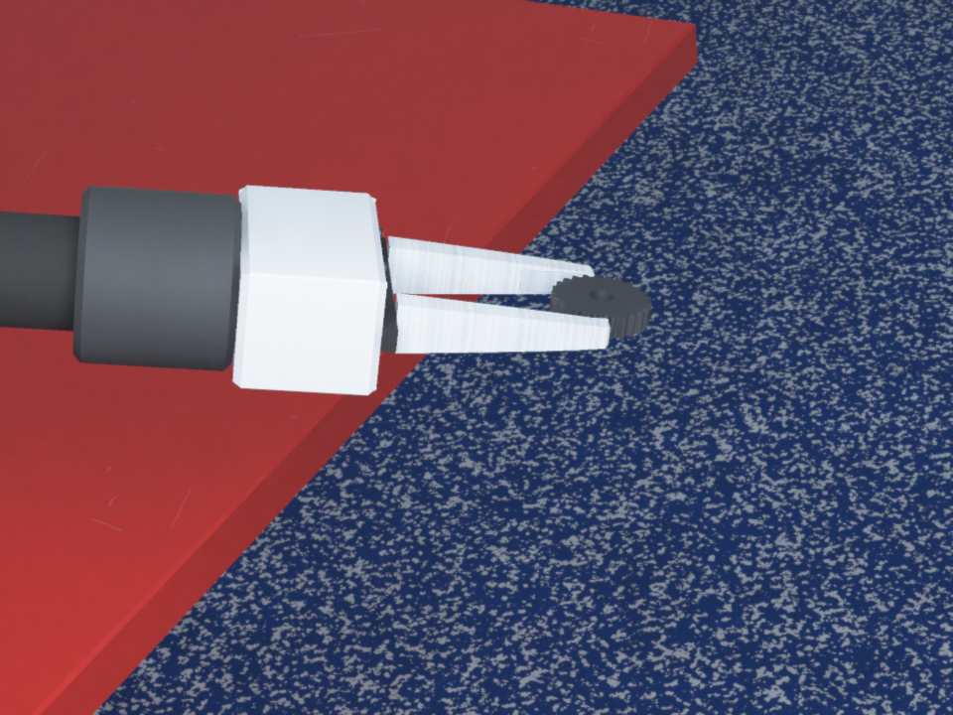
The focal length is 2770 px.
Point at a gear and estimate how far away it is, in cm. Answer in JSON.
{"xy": [604, 303], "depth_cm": 110.2}
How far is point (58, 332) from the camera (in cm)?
148.6
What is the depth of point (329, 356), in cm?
106.2
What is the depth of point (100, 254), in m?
1.052
